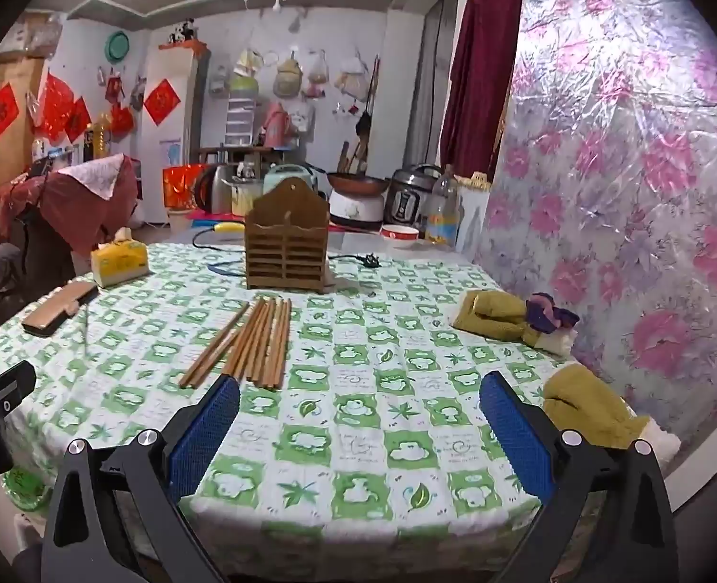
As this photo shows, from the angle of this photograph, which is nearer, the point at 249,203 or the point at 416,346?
the point at 416,346

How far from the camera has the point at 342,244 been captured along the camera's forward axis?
89.0 cm

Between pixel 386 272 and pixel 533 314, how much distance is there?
13.52 inches

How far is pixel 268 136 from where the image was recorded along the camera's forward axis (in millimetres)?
1991

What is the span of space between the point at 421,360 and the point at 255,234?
0.329 m

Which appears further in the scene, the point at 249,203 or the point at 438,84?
the point at 438,84

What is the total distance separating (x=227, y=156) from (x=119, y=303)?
2132 millimetres

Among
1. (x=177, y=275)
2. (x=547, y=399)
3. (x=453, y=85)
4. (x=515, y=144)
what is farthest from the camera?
(x=453, y=85)

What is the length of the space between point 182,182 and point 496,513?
7.794 feet

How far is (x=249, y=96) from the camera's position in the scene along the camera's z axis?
181.6cm

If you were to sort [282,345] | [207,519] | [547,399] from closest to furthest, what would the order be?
1. [207,519]
2. [547,399]
3. [282,345]

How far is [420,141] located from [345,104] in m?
0.738

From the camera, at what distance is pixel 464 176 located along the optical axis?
1057mm

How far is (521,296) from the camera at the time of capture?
0.679 metres

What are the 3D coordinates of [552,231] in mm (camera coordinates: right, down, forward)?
(440, -136, 549)

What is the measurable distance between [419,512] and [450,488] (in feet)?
0.115

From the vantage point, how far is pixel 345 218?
106.8cm

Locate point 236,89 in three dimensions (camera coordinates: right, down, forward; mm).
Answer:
(-963, -1589, 1755)

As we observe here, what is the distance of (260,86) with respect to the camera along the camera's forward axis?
2.045 m

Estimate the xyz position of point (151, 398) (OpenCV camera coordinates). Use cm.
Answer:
(-20.3, 10.5, 22.1)

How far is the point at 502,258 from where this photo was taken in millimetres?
775

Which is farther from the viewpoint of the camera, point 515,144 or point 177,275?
point 515,144

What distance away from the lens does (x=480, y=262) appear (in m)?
0.890
